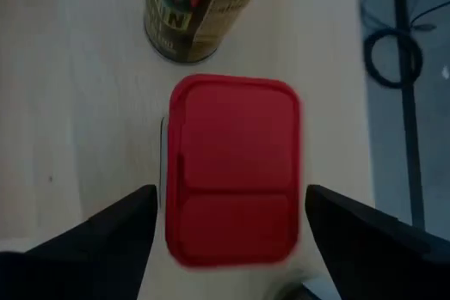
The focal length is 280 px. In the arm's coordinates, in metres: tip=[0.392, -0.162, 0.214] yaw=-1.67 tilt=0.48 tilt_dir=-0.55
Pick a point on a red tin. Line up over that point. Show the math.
Red tin: pixel (234, 165)
Spot straight below the gripper: (233, 196)
Error right in the image ≈ -0.005 m
Error up in the image ≈ 0.013 m
Image right, in the arm's axes = (cos(yaw), sin(yaw)) = (cos(-1.67), sin(-1.67)) = (-0.099, -0.995)
Image up, in the arm's axes = (-sin(yaw), cos(yaw)) = (0.995, -0.099)
Move = error right · image right + error up · image up = -0.005 · (-0.099, -0.995) + 0.013 · (0.995, -0.099) = (0.013, 0.004) m
New position = tip + move = (0.392, -0.162) + (0.013, 0.004) = (0.405, -0.158) m
Length of the move = √(0.013² + 0.004²) = 0.014 m
Lined up already (within 0.02 m)? 0.014 < 0.02, so yes
